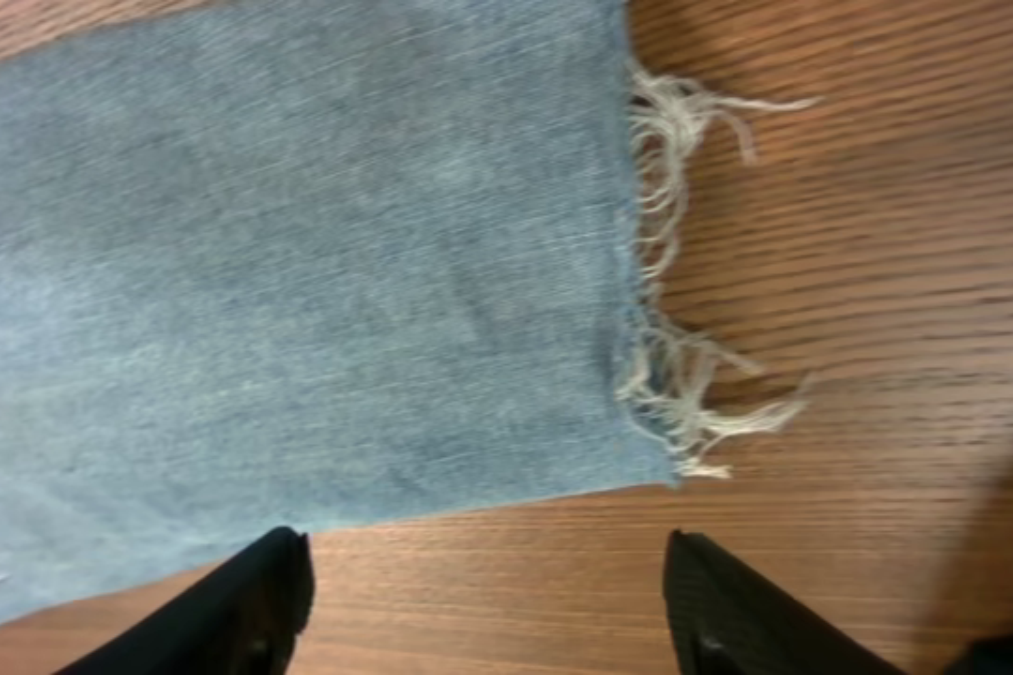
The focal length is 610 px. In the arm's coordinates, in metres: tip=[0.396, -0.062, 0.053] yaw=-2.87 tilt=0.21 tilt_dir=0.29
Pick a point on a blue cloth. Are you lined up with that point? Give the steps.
Blue cloth: at (265, 278)
Spot straight below the gripper: (540, 379)
Offset right in the picture ≈ -0.074 m
Offset up in the picture ≈ 0.018 m
Picture right, in the arm's axes = (cos(yaw), sin(yaw)) = (cos(-2.87), sin(-2.87)) = (-0.963, -0.268)
Picture up, in the arm's axes = (-sin(yaw), cos(yaw)) = (0.268, -0.963)
Move = offset right * picture right + offset up * picture up = -0.074 * (-0.963, -0.268) + 0.018 * (0.268, -0.963) = (0.076, 0.002) m
Target = tip + move = (0.396, -0.062) + (0.076, 0.002) = (0.472, -0.060) m
Length of the move = sqrt(0.076^2 + 0.002^2) = 0.076 m
Lined up (within 0.02 m)? 0.076 >= 0.02, so no
